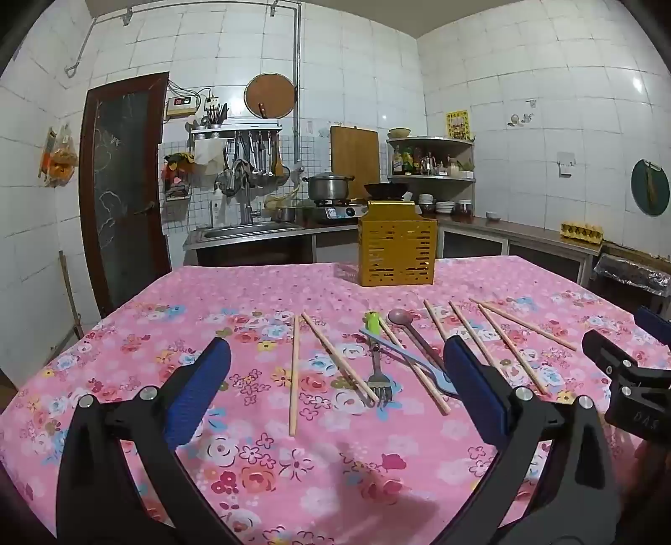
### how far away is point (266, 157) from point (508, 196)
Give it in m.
1.80

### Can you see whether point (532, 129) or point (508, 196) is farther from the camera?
point (508, 196)

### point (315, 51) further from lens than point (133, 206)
yes

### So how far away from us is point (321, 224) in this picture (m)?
1.41

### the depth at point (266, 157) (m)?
1.55

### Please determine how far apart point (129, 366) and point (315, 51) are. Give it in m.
2.23

